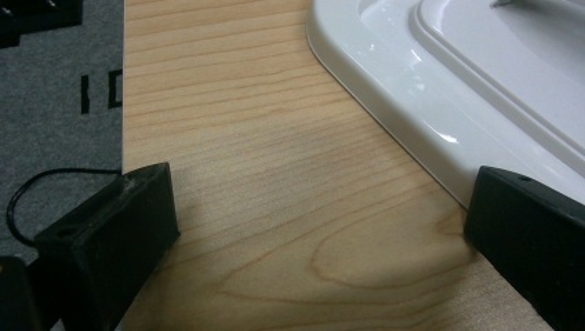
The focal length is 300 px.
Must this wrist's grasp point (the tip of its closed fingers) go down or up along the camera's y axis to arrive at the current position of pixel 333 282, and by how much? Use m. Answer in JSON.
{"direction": "down", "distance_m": 0.028}

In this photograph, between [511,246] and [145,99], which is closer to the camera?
[511,246]

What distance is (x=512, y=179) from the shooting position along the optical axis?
0.232 feet

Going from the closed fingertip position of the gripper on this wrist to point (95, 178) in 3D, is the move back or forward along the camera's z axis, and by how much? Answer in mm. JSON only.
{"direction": "forward", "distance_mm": 615}

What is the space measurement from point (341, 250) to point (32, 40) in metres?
1.24

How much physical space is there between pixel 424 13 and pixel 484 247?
0.10m

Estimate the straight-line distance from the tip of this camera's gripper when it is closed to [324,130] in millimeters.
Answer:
21

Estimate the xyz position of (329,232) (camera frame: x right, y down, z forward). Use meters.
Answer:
(0.012, 0.022, 0.098)

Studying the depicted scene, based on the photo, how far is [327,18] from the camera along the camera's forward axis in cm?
11.9

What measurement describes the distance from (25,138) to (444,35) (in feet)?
3.31

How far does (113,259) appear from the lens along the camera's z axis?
0.06 meters

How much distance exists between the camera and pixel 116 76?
860 millimetres

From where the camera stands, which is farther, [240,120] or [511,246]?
[240,120]

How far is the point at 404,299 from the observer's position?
89mm

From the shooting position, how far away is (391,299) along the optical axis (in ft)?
0.29

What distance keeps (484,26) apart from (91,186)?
829 mm

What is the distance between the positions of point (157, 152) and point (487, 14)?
0.15 m

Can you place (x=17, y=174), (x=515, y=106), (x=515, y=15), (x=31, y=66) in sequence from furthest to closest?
1. (x=31, y=66)
2. (x=17, y=174)
3. (x=515, y=15)
4. (x=515, y=106)

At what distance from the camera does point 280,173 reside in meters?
0.11

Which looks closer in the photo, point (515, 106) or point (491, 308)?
point (491, 308)

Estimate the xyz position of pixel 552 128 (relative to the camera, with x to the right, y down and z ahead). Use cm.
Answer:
(9.3, -1.3, 10.6)

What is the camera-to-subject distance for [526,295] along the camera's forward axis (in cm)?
6.6

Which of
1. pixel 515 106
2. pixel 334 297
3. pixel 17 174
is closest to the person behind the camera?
pixel 334 297

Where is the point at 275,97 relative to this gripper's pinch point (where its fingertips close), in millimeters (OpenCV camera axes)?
(-17, -35, 7)

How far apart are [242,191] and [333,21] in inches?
2.98

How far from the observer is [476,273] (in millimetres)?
92

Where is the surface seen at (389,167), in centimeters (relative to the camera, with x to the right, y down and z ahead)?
(3.5, 0.1, 10.7)
